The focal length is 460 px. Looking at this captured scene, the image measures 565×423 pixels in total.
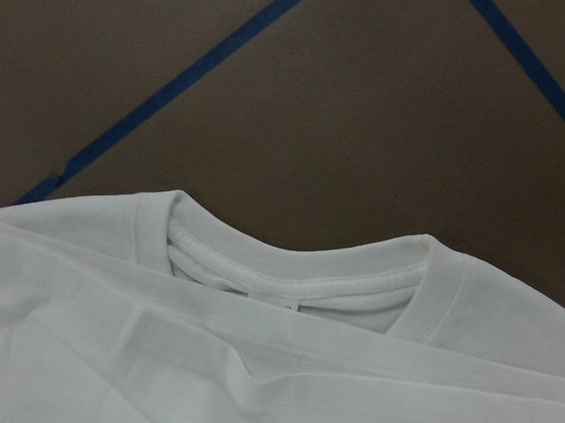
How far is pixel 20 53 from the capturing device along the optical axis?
0.297 meters

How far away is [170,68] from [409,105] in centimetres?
14.5

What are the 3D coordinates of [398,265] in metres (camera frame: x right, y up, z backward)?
(0.062, -0.029, -0.248)

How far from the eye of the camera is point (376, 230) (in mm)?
267

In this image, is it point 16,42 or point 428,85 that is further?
point 16,42

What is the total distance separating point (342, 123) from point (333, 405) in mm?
158

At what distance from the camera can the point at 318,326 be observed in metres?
0.250

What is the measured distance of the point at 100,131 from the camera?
28.7cm

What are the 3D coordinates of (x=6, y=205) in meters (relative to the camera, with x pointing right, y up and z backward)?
(-0.173, 0.003, -0.293)

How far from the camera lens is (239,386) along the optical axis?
0.256 metres

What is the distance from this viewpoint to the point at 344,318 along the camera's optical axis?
0.252 metres

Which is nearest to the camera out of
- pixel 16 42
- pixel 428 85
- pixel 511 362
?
pixel 511 362

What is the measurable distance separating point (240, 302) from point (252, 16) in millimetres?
170

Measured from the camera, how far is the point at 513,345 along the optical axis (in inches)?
9.49

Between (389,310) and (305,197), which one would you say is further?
(305,197)

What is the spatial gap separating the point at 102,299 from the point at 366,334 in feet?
0.486

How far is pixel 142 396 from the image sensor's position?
10.27 inches

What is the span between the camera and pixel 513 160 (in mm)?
259

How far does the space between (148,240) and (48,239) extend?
0.199 ft

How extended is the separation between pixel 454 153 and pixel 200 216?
0.489 feet

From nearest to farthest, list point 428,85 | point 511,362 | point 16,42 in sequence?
point 511,362 → point 428,85 → point 16,42

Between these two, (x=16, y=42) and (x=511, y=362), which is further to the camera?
(x=16, y=42)

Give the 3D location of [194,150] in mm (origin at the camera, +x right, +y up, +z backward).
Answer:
(-53, 37, -281)
